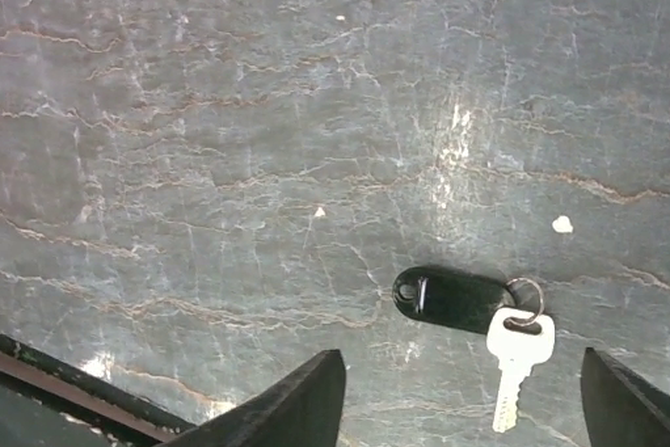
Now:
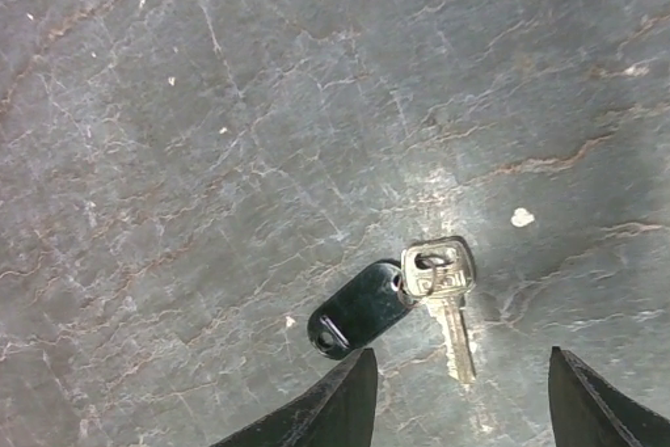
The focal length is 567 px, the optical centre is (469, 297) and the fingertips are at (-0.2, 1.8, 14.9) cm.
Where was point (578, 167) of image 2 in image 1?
[630, 207]
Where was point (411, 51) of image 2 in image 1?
[540, 37]
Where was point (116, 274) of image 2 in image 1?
[179, 93]
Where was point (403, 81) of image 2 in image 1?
[521, 60]
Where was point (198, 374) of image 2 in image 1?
[215, 217]
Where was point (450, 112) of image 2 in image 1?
[548, 107]
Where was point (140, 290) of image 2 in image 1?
[196, 119]
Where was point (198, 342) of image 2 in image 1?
[228, 190]
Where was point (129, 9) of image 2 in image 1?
out of view
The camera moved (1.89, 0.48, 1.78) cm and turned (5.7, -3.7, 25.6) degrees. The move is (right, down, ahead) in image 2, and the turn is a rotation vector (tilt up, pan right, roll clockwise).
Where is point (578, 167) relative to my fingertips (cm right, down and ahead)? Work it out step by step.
Same point in image 1: (630, 207)
Lens distortion: small
Without the rotation = (630, 207) rotated by (-5.7, 3.7, -25.6) degrees = (623, 193)
Parallax in x = 623 − 578 = 45 px
Pixels from centre = 623 − 469 = 154 px
Depth = (focal length × move right − pixels from centre × move ahead) / parallax = (567 × 1.89 − 154 × 1.78) / 45 = (1071.63 − 274.12) / 45 = 797.51 / 45 = 17.7 cm
Right of the camera = (x − centre x) × depth / focal length = (578 − 469) × 17.7 / 567 = 3.4 cm
Down from the camera = (y − centre y) × depth / focal length = (167 − 297) × 17.7 / 567 = -4.1 cm
From the fingertips = (right, down, depth) − fingertips = (3.4, -4.1, 17.7) − (-0.2, 1.8, 14.9) = (3.6, -5.9, 2.8) cm
Between the fingers? no
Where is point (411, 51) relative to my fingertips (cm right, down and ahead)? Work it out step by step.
Same point in image 1: (540, 37)
Lens distortion: small
Without the rotation = (540, 37) rotated by (-5.7, 3.7, -25.6) degrees = (469, 87)
Parallax in x = 469 − 411 = 58 px
Pixels from centre = 469 − 469 = 0 px
Depth = (focal length × move right − pixels from centre × move ahead) / parallax = (567 × 1.89 − 0 × 1.78) / 58 = (1071.63 − 0) / 58 = 1071.63 / 58 = 18.5 cm
Right of the camera = (x − centre x) × depth / focal length = (411 − 469) × 18.5 / 567 = -1.9 cm
Down from the camera = (y − centre y) × depth / focal length = (51 − 297) × 18.5 / 567 = -8.0 cm
From the fingertips = (right, down, depth) − fingertips = (-1.9, -8.0, 18.5) − (-0.2, 1.8, 14.9) = (-1.7, -9.8, 3.6) cm
Between the fingers? no
